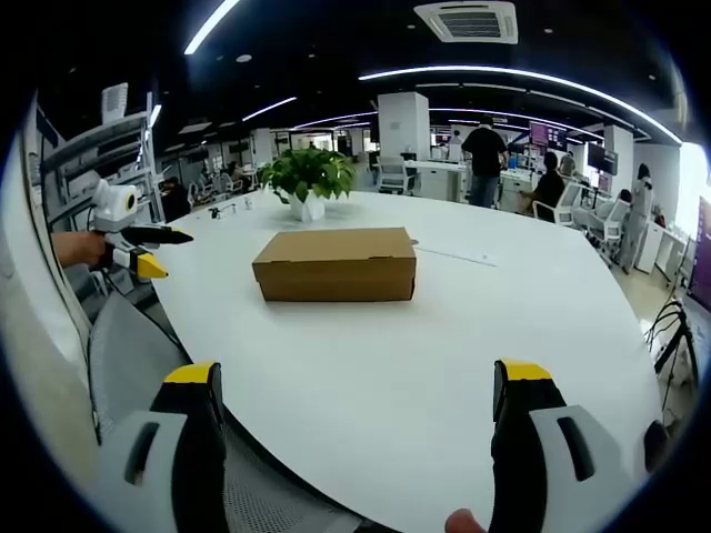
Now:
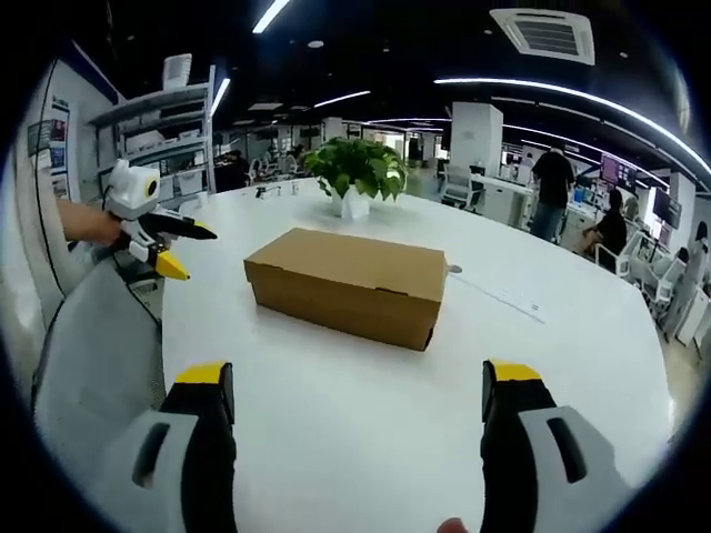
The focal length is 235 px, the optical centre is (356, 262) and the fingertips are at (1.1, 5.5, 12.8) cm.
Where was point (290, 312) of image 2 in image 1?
[293, 298]
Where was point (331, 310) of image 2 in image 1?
[333, 285]
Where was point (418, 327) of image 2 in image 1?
[402, 281]
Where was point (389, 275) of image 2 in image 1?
[372, 249]
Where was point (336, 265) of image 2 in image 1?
[331, 251]
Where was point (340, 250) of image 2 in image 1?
[326, 240]
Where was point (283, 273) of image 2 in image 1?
[291, 265]
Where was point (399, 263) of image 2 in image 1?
[376, 240]
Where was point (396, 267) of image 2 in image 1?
[374, 243]
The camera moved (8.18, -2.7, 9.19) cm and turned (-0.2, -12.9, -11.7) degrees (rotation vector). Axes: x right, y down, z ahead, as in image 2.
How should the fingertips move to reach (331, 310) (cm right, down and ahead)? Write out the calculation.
In image 1: (333, 285)
Lens distortion: small
Without the rotation = (333, 285) rotated by (0.2, 12.9, 11.7) degrees = (382, 284)
Disparity in x = 382 - 331 = 51 px
Pixels from centre = 382 - 356 = 26 px
Depth = (focal length * move right - pixels from centre * move ahead) / disparity = (235 * 8.18 - 26 * 9.19) / 51 = (1922.3 - 238.94) / 51 = 1683.36 / 51 = 33.0 cm
Right of the camera ≈ -3.5 cm
Down from the camera ≈ 6.9 cm
Offset = (right, down, depth) - fingertips = (-3.5, 6.9, 33.0) - (1.1, 5.5, 12.8) = (-4.6, 1.4, 20.2) cm
If I closed now, would that point be between the fingertips? no
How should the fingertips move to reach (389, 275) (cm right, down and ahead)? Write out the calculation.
In image 1: (372, 249)
Lens distortion: small
Without the rotation = (372, 249) rotated by (0.2, 12.9, 11.7) degrees = (429, 257)
Disparity in x = 429 - 389 = 40 px
Pixels from centre = 429 - 356 = 73 px
Depth = (focal length * move right - pixels from centre * move ahead) / disparity = (235 * 8.18 - 73 * 9.19) / 40 = (1922.3 - 670.87) / 40 = 1251.43 / 40 = 31.3 cm
Right of the camera = (x - centre x) * depth / focal length = (389 - 356) * 31.3 / 235 = 4.4 cm
Down from the camera = (y - centre y) * depth / focal length = (275 - 262) * 31.3 / 235 = 1.7 cm
Offset = (right, down, depth) - fingertips = (4.4, 1.7, 31.3) - (1.1, 5.5, 12.8) = (3.3, -3.8, 18.5) cm
If I closed now, would that point be between the fingertips? no
